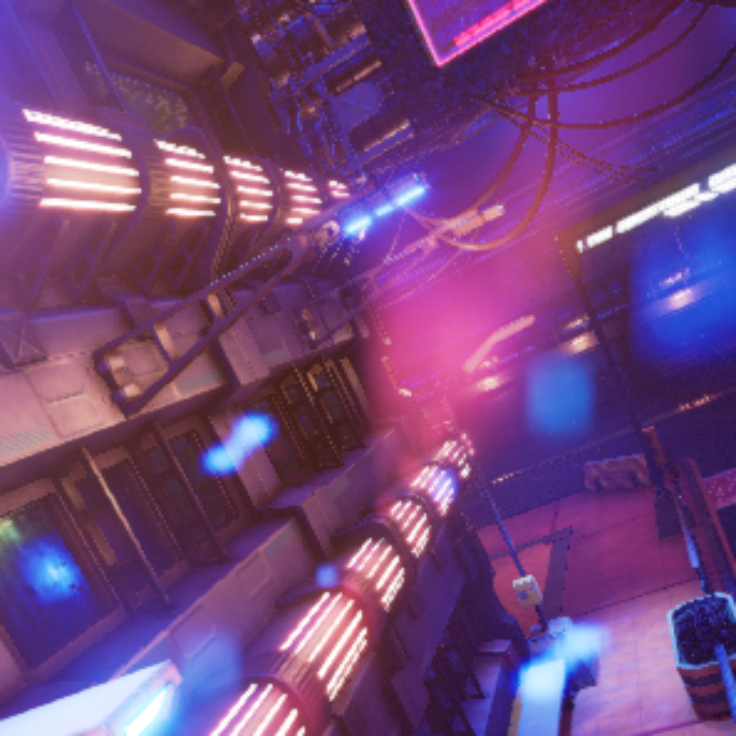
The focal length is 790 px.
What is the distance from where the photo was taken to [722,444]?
23.7 meters

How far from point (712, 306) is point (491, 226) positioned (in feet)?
37.6

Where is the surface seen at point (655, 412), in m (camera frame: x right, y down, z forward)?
(11.56, 2.03, 32.06)

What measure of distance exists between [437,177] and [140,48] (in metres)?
43.4

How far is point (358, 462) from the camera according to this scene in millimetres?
11628

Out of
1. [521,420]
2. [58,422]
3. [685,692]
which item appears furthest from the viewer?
[521,420]

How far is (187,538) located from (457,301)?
35900 millimetres

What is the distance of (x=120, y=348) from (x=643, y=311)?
119 ft

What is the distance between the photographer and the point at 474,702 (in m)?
12.4

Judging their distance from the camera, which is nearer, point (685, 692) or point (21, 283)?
point (21, 283)

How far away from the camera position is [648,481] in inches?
876

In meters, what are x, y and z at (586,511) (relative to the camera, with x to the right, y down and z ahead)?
(6.36, 4.29, 22.63)

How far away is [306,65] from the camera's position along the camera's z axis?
2028cm

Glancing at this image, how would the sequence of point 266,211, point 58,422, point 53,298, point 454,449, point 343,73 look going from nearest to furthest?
point 58,422, point 53,298, point 266,211, point 454,449, point 343,73

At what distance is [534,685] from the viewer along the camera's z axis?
12138mm

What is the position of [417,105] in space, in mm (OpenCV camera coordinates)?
(1129, -5597, 19491)

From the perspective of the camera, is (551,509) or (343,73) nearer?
(343,73)

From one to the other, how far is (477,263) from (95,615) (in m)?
37.0

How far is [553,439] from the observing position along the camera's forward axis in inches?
1418

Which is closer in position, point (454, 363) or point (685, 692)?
point (685, 692)

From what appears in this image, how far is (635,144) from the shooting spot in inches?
1546

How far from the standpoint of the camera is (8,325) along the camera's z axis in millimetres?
6232

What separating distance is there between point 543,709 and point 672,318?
108ft
